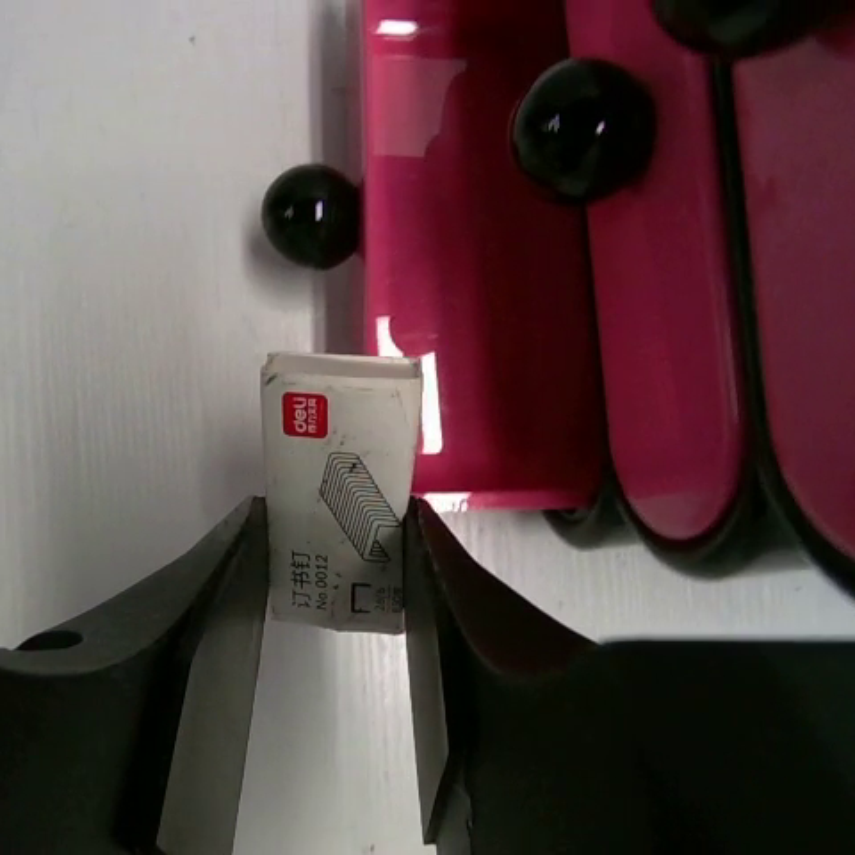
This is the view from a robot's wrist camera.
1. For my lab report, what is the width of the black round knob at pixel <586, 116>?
roughly 1.1 inches
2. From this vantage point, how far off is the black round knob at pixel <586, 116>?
roughly 5.6 inches
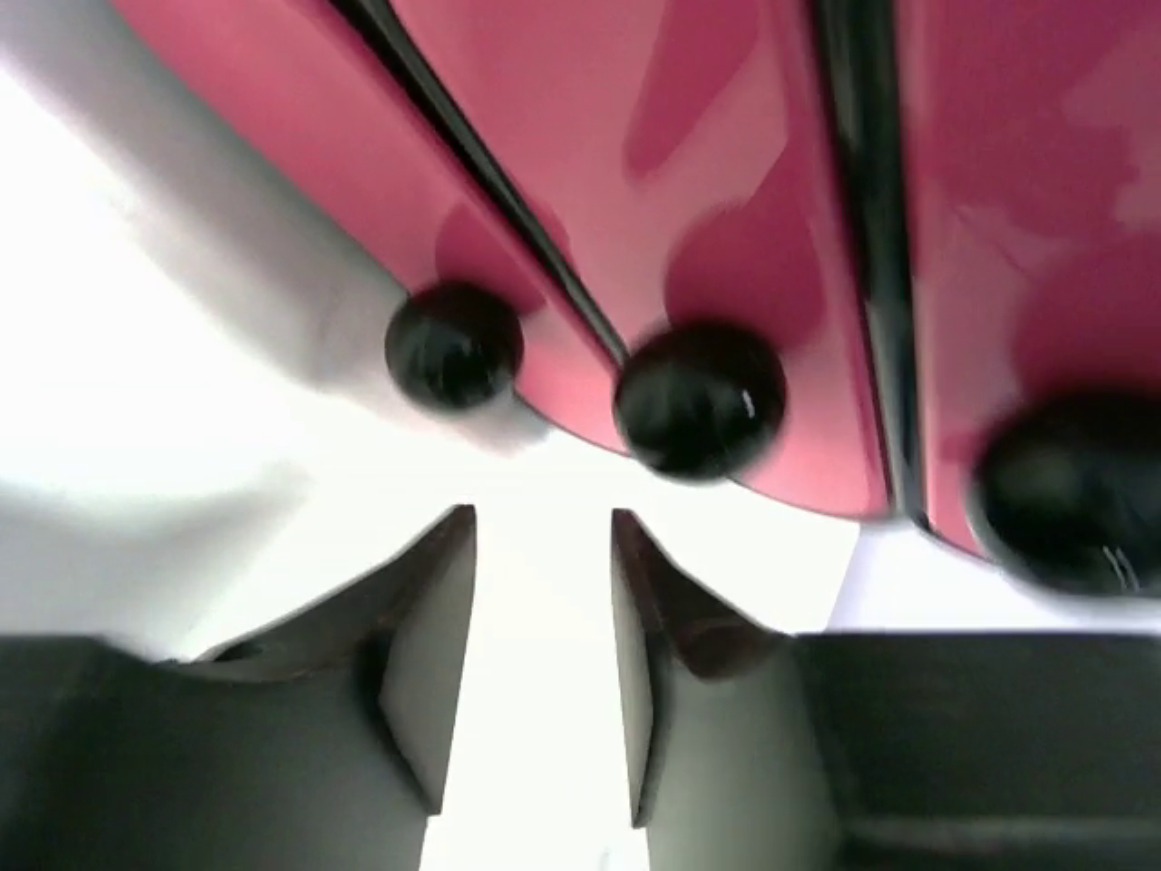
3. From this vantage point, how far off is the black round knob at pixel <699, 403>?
roughly 4.7 inches
